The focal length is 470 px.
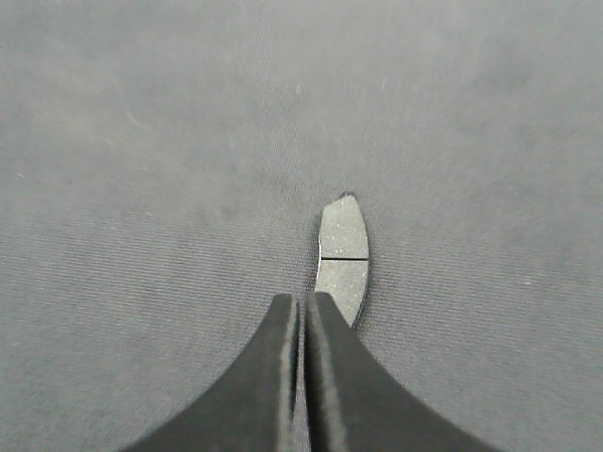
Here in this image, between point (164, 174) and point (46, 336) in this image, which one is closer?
point (46, 336)

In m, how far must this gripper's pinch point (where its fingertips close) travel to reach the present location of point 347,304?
0.185

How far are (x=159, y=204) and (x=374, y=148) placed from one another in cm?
17.4

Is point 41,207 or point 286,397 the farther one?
point 41,207

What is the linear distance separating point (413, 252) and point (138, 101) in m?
0.270

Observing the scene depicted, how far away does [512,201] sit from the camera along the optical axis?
1.113 ft

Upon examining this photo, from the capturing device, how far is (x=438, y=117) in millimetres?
380

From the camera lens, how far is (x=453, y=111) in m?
0.381

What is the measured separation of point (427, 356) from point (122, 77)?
350 mm

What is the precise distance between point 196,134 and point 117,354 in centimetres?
18.2

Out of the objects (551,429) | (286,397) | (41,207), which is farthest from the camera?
(41,207)

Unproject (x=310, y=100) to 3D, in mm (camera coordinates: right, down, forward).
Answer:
(8, -95, 399)

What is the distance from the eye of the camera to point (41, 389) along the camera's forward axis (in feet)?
0.999

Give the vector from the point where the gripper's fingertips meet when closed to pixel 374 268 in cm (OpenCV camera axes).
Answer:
(5.1, 1.1, 20.3)

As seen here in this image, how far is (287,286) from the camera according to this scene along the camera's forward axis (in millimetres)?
323

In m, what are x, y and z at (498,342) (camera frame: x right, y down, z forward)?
(0.124, 0.083, 0.295)

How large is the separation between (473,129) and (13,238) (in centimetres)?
36.6

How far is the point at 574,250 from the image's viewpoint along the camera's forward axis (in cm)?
31.8

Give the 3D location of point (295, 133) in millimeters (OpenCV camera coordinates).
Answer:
(-5, -64, 384)

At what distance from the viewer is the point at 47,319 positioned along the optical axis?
326mm

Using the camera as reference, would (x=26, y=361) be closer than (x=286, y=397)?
No

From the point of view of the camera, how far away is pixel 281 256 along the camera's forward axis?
0.334 m

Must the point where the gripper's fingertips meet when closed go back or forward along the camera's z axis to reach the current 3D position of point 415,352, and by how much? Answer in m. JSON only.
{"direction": "forward", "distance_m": 0.176}

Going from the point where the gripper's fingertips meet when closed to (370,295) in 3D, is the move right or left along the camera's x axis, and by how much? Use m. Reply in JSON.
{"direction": "right", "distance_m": 0.047}

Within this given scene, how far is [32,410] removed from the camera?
299 mm

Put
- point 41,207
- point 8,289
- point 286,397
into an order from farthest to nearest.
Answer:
point 41,207
point 8,289
point 286,397

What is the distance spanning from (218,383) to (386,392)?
1.06 inches
